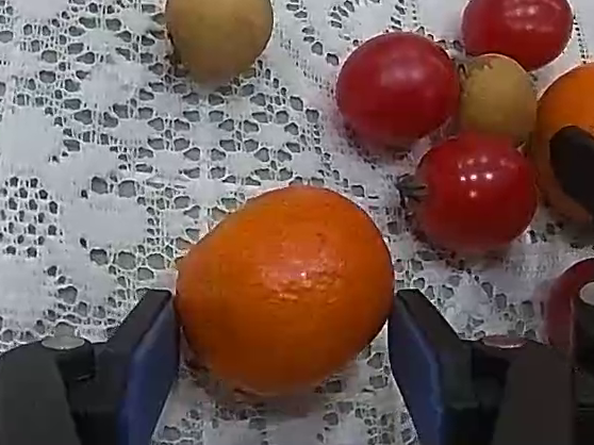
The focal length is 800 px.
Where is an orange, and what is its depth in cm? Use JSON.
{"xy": [285, 292], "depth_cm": 13.4}
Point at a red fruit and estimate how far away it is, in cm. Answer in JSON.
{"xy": [468, 196], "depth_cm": 18.5}
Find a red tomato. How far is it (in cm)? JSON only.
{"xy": [515, 18], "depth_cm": 21.9}
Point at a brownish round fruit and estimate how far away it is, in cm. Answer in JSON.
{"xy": [498, 99], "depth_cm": 20.4}
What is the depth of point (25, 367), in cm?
9.8
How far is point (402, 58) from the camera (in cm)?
19.4
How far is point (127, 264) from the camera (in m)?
0.170
